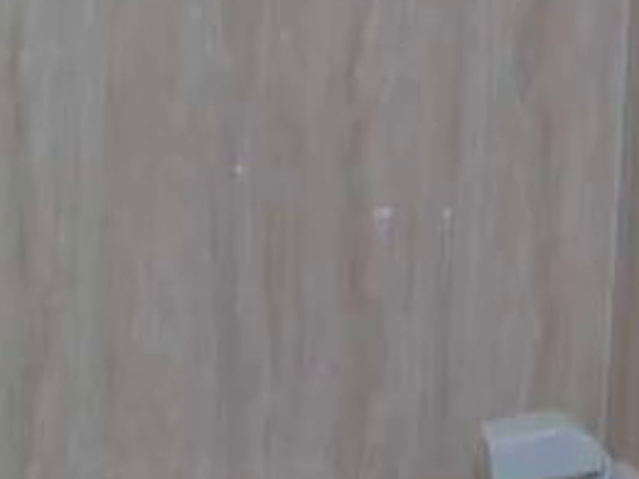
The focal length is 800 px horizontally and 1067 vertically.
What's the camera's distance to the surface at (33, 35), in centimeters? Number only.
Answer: 97.4
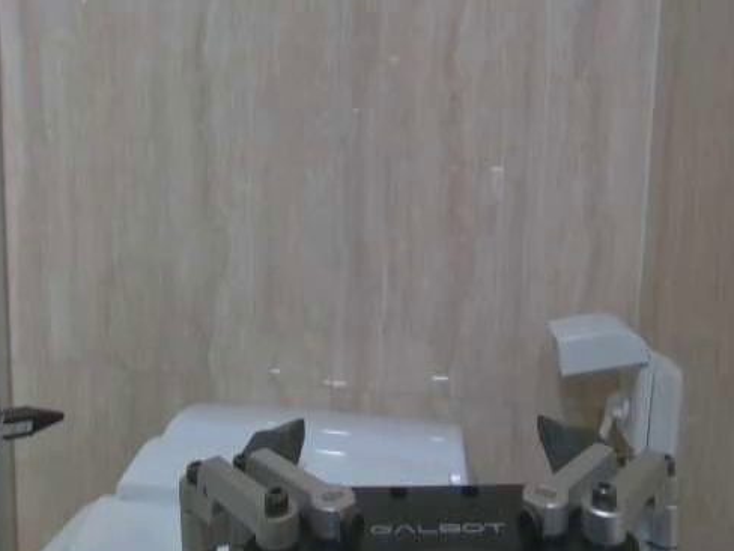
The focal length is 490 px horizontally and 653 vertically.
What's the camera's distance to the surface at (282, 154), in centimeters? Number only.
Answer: 79.6
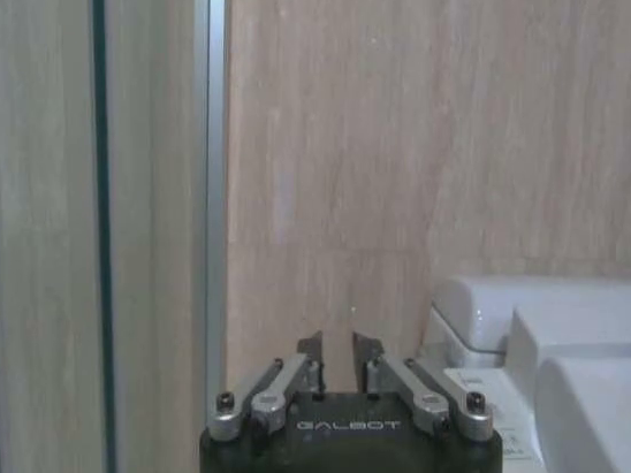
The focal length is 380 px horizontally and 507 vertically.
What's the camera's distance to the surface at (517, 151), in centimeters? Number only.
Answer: 68.8
